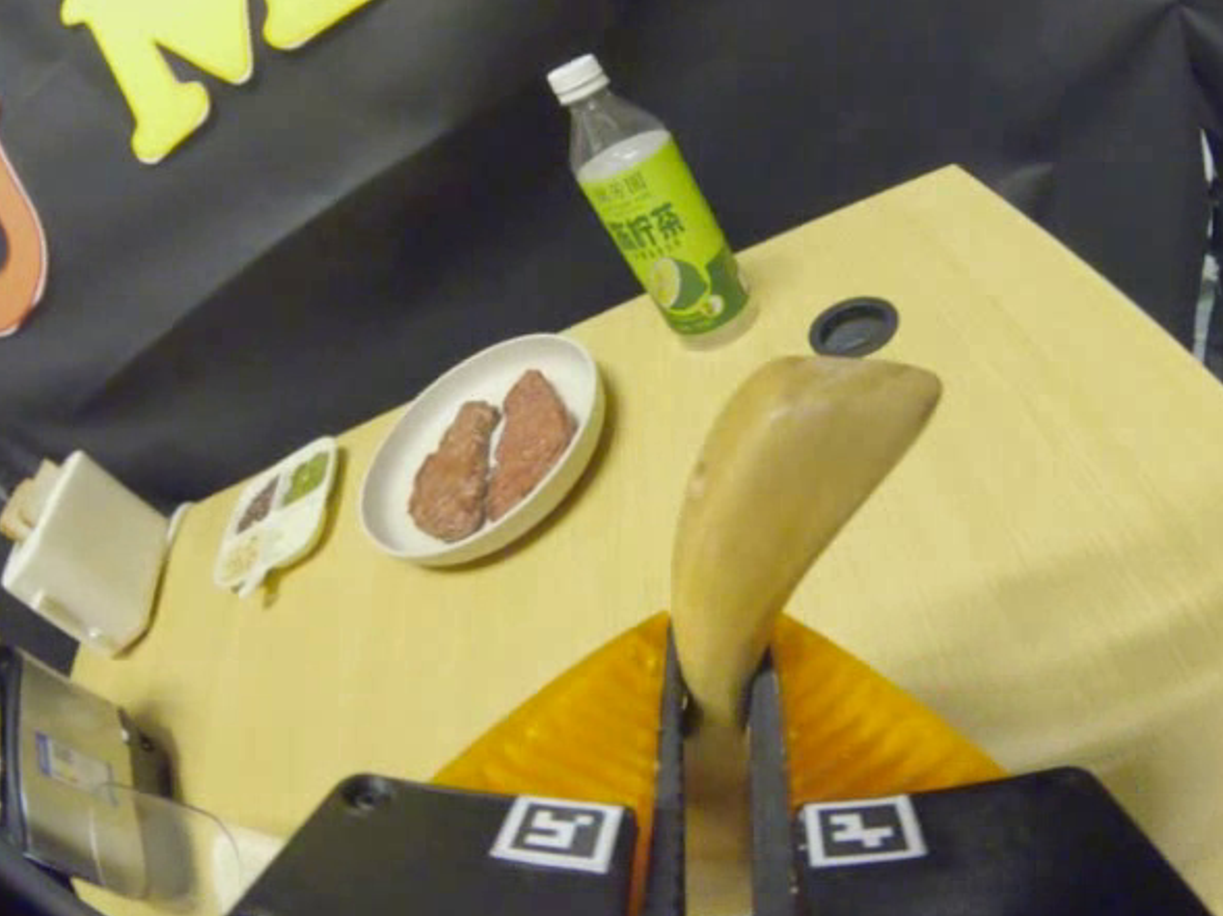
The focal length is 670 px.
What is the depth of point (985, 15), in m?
0.562
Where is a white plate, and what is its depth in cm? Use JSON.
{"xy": [482, 449], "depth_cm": 43.8}
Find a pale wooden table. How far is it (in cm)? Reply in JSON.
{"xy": [1120, 574], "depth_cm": 20.7}
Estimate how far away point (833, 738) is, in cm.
9.0
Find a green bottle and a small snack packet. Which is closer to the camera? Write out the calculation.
Green bottle: at (650, 206), depth ≈ 37.3 cm
Small snack packet: at (275, 514), depth ≈ 49.2 cm
Depths: 37.3 < 49.2
Closer to the camera: green bottle
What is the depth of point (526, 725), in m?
0.093
